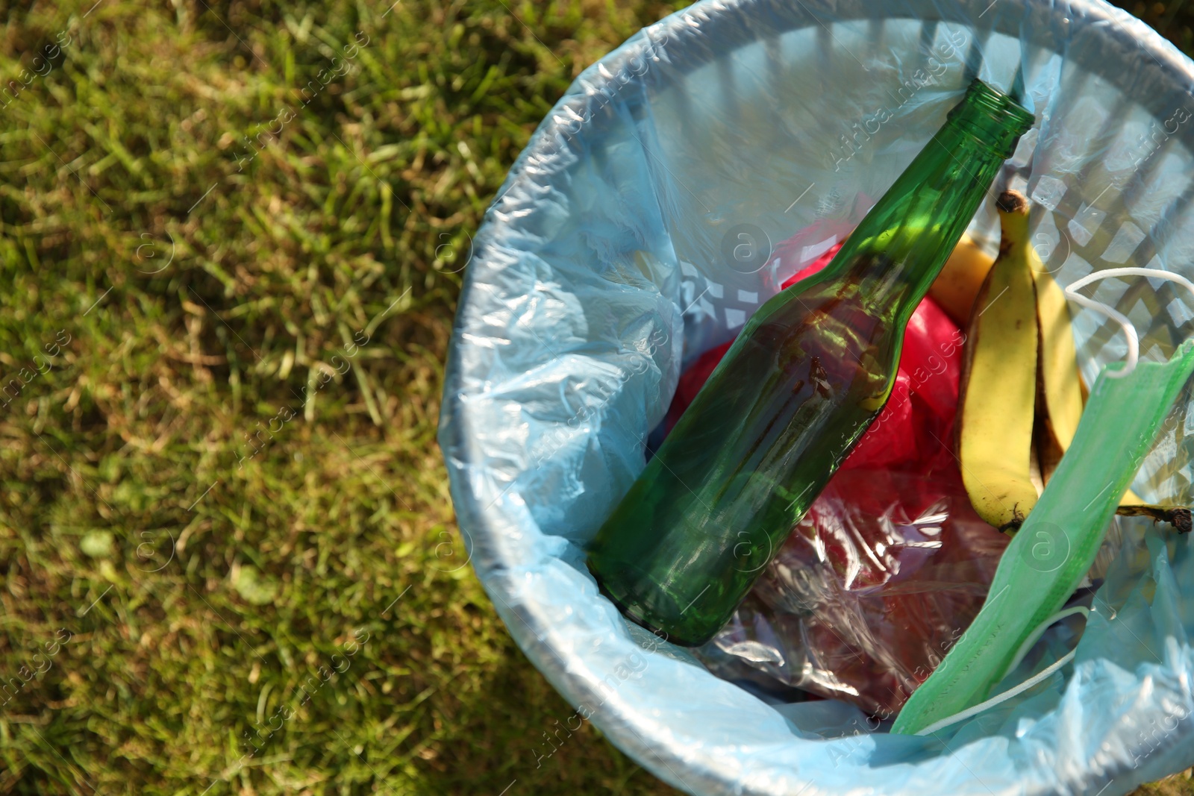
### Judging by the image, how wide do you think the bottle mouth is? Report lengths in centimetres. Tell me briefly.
2.5 cm, roughly.

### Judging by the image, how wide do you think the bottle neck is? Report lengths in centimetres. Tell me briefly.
3.2 cm, roughly.

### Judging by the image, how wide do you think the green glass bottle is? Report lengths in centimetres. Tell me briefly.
5.9 cm, roughly.

